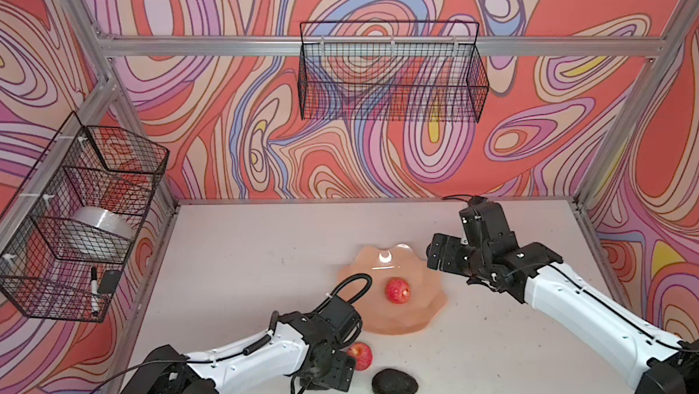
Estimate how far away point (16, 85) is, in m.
0.713
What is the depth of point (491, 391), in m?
0.899
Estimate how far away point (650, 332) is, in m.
0.485
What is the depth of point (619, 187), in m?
1.128
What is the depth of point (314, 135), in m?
1.119
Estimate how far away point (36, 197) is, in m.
0.709
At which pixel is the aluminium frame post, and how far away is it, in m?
(686, 12), 0.864 m
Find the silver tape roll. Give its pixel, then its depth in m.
(115, 222), 0.750 m
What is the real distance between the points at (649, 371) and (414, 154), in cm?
83.0
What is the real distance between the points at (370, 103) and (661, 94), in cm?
65.8
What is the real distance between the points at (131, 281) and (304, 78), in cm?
64.7
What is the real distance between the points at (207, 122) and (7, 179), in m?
0.479
